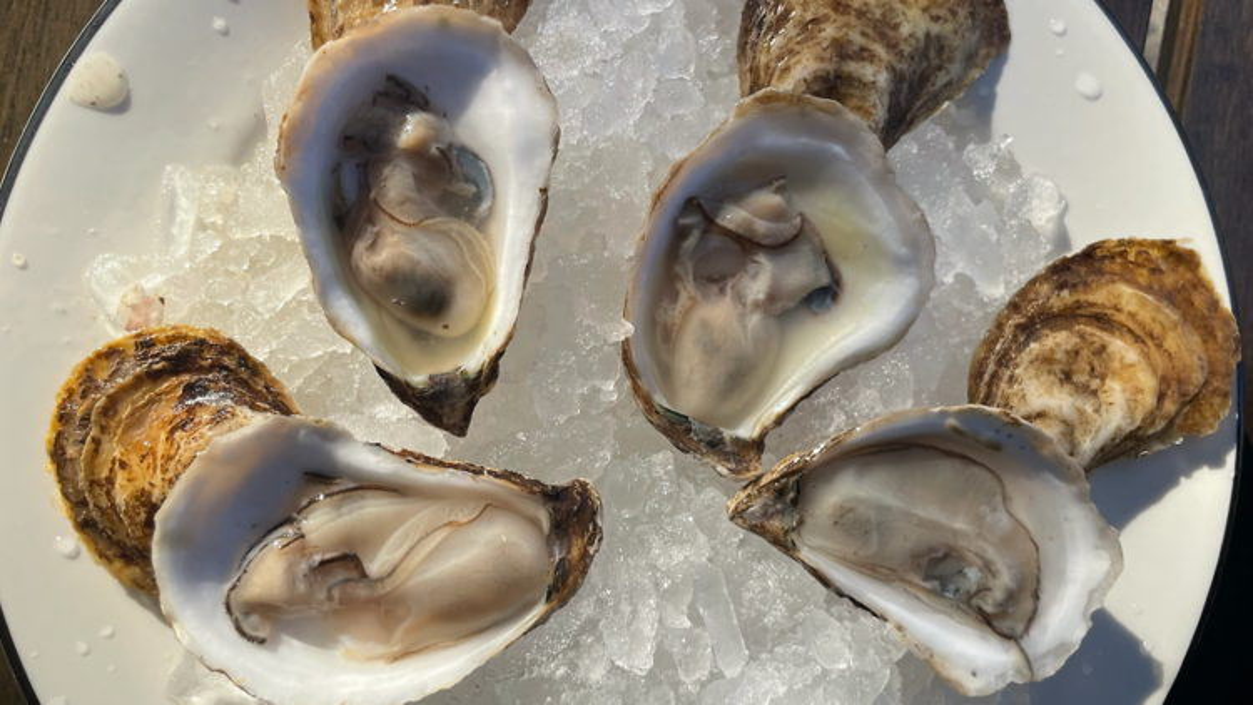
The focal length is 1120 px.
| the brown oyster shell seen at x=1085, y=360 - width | 6cm |
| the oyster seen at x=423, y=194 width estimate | 5cm |
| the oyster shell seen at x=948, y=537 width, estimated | 5cm |
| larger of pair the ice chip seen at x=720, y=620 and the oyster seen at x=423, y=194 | the oyster |
